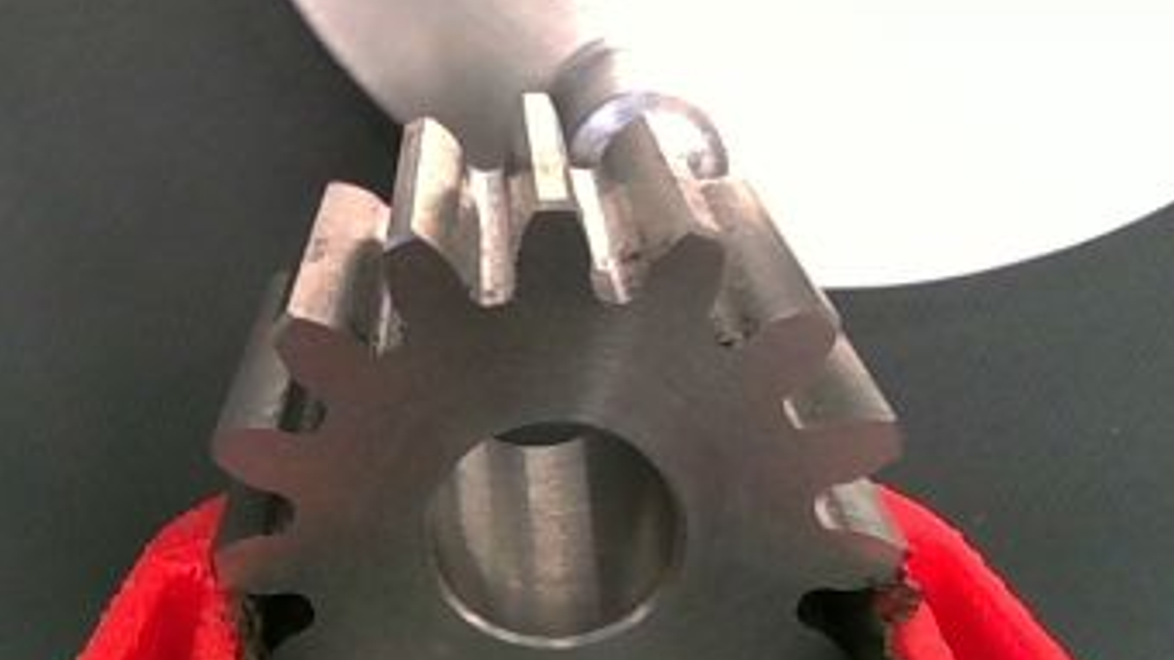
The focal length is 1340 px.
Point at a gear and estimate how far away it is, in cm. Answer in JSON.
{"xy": [530, 333], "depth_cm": 7.5}
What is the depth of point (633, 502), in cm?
8.7
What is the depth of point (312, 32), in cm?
14.7
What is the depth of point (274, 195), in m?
0.153
